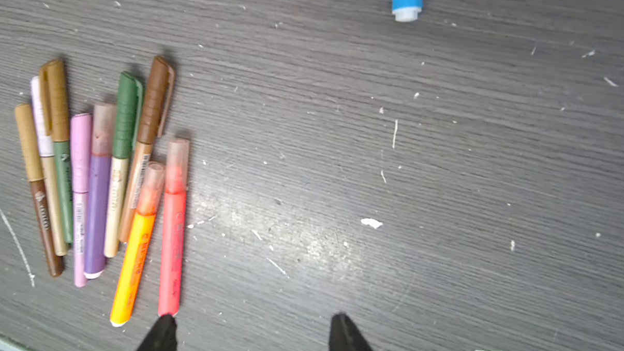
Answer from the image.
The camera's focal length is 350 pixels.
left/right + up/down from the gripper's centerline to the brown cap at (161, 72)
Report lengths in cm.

The offset is 7.1 cm to the left and 1.5 cm up.

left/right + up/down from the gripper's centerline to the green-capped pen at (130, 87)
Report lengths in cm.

The offset is 9.6 cm to the left and 0.3 cm up.

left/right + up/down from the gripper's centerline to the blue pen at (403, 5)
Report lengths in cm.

The offset is 7.7 cm to the right and 6.0 cm up.

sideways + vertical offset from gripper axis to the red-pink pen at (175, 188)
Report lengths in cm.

The sideways and vertical offset from the gripper's axis to the red-pink pen at (175, 188) is 6.4 cm to the left and 5.8 cm down.

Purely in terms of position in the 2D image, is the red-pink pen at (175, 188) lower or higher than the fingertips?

In the 2D image, the red-pink pen at (175, 188) appears higher than the fingertips.

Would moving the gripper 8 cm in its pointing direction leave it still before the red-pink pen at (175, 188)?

Yes

